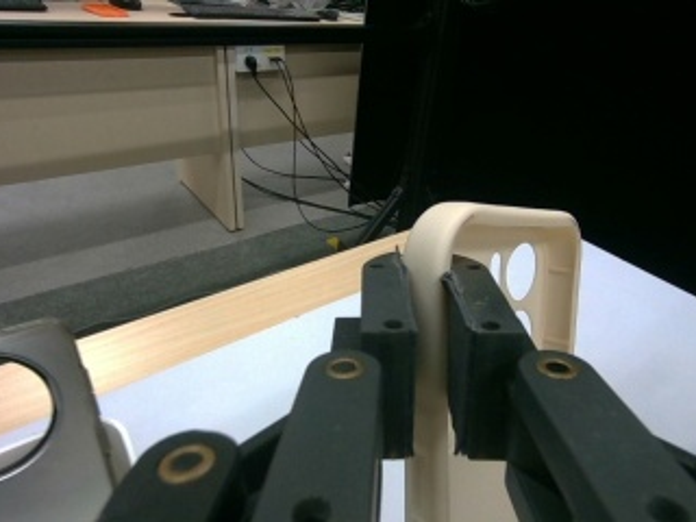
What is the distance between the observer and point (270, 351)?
41.6 centimetres

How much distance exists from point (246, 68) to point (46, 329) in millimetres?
1497

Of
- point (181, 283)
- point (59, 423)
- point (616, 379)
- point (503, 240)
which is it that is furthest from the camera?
point (181, 283)

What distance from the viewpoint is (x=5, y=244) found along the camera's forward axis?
1.71 m

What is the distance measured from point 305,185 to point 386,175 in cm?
65.3

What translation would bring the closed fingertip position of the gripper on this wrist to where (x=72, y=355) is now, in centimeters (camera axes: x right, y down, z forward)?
(-14.3, 3.6, 11.1)

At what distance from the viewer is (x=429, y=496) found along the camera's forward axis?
0.327ft

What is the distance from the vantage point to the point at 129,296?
1.50m

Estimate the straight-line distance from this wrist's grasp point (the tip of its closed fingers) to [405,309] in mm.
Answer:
29

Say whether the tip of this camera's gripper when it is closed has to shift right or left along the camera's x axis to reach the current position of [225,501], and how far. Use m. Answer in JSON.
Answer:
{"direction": "left", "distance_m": 0.032}

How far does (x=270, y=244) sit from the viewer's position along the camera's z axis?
1.80 m

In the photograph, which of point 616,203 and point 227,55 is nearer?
point 616,203

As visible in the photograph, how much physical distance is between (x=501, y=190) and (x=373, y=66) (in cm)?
53.3

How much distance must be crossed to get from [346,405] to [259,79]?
1682 mm

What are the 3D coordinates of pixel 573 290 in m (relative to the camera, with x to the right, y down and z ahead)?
(0.086, 0.011, 0.173)

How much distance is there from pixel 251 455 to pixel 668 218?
1.18 m

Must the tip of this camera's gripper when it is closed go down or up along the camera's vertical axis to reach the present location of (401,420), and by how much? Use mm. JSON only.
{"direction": "down", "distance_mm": 20}

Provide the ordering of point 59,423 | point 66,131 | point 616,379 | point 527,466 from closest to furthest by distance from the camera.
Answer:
point 527,466
point 59,423
point 616,379
point 66,131

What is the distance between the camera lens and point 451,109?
1426 mm

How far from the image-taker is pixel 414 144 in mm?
1518

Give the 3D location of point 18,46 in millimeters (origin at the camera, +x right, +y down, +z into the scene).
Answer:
(-592, -387, 892)

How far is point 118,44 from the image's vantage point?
3.241ft

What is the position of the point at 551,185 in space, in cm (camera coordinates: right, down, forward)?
(54.2, -20.0, 121.7)

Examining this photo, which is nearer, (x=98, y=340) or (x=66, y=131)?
(x=98, y=340)

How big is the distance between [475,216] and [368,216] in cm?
188.2

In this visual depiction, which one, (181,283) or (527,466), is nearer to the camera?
(527,466)

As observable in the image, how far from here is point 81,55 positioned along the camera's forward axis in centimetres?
132.6
